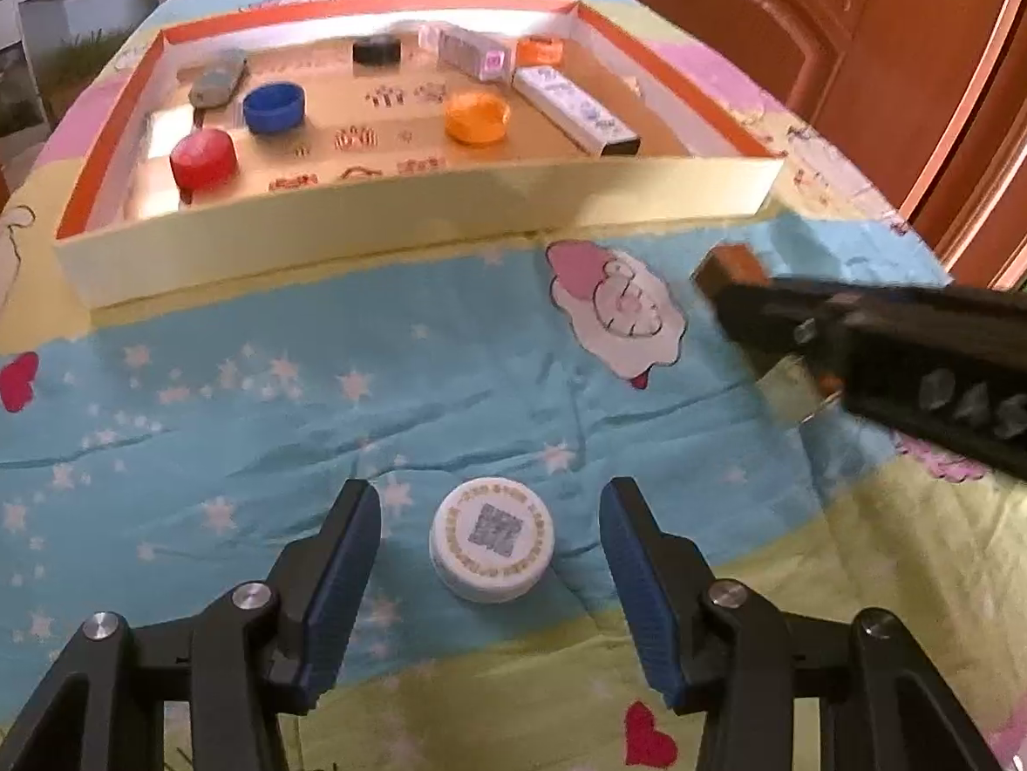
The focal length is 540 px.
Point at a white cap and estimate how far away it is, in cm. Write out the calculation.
Location: (491, 532)
Endpoints: (430, 540), (554, 540)
Size in the image = 554 − 430 = 124 px
True size ≈ 2.9 cm
Depth = focal length × true size ÷ size in the image = 540 × 2.9 ÷ 124 = 12.6 cm
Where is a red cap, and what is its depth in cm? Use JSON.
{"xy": [205, 158], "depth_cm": 19.0}
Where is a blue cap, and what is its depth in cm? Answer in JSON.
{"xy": [273, 106], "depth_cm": 21.6}
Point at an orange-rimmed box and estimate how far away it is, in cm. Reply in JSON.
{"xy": [282, 213], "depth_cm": 15.6}
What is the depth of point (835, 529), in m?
0.139
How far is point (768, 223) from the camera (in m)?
0.234
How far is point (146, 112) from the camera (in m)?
0.224
